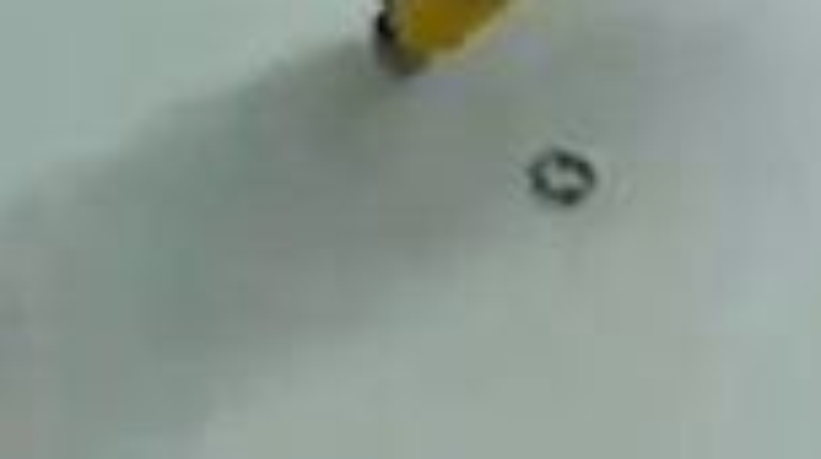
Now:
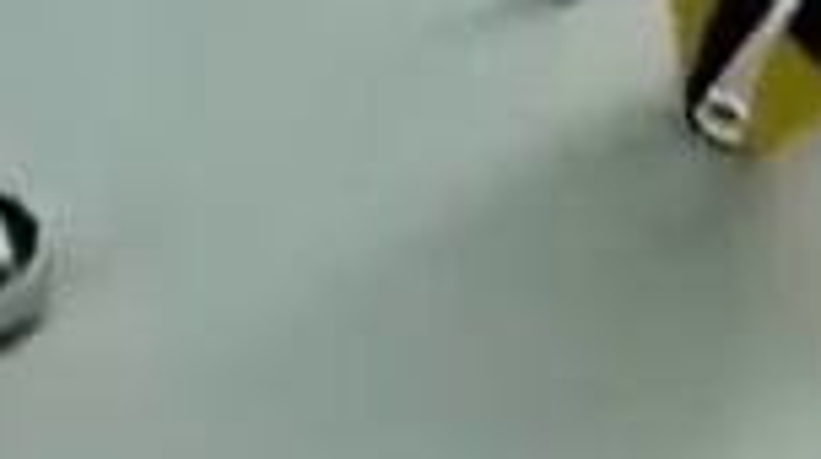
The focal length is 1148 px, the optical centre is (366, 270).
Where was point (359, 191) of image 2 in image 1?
[215, 269]
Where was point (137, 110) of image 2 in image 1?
out of view
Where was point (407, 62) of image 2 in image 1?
[260, 137]
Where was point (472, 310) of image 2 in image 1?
[331, 382]
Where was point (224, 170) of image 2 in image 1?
[81, 252]
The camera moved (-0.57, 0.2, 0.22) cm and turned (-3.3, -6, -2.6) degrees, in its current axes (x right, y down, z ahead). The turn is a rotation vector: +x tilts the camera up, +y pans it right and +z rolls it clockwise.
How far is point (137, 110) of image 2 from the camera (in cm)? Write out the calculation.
Same point in image 1: out of view, so can't triangulate
Depth by eye ≈ 31.3 cm
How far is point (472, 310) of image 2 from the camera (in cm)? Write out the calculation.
Same point in image 1: (331, 382)
Lens distortion: small
With the camera's turn undone = (331, 382) rotated by (3.3, 6, 2.6) degrees = (448, 317)
Shift in x = 448 - 472 = -24 px
Pixels from centre = 448 - 366 = 82 px
Depth = (focal length · move right - pixels from centre · move ahead) / shift = (1148 · (-0.57) - 82 · 0.22) / (-24) = (-654.36 - 18.04) / (-24) = -672.4 / (-24) = 28.0 cm
